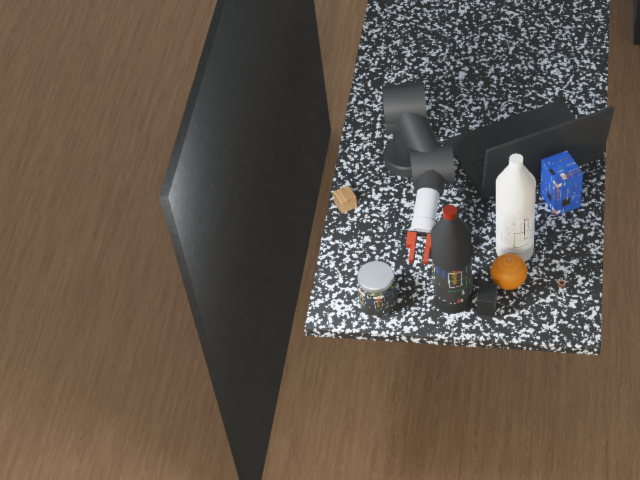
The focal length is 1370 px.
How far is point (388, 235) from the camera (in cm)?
328.6
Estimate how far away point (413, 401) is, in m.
4.026
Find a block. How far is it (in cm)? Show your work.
Pixel: (487, 299)
Opposite edges: (485, 315), (488, 283)
Size in the image = √((488 − 485)² + (315 − 283)²) = 32 px
True size ≈ 7.3 cm
Distance = focal length × true size / size in the image = 1370 × 7.3 / 32 = 312.5 cm
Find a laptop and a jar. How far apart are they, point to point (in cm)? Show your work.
Laptop: at (533, 147), depth ≈ 320.9 cm
Jar: at (377, 288), depth ≈ 305.9 cm
Gap across the image ≈ 49.4 cm
Depth gap = 320.9 − 305.9 = 15.0 cm
Straight-line distance = √(gap across the image² + depth gap²) = √(49.4² + 15.0²) = 51.6 cm
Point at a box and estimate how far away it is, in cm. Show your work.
Pixel: (561, 183)
Opposite edges: (560, 213), (562, 152)
Size in the image = √((562 − 560)² + (213 − 152)²) = 61 px
True size ≈ 14.7 cm
Distance = focal length × true size / size in the image = 1370 × 14.7 / 61 = 330.1 cm
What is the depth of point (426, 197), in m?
3.154
